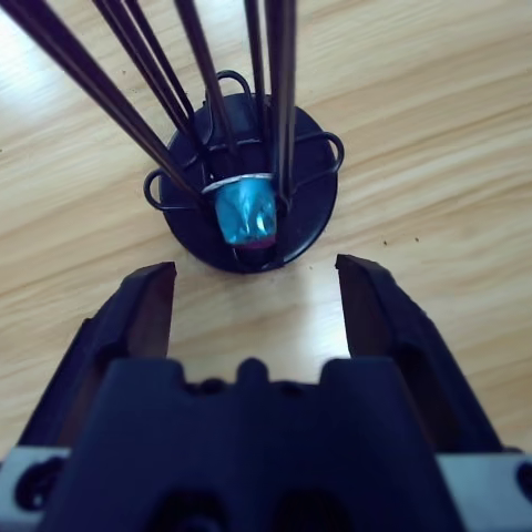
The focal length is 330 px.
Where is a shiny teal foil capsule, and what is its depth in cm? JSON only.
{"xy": [245, 198], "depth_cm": 13.9}
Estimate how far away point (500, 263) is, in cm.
20.0
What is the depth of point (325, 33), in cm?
21.2
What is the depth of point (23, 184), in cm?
22.5
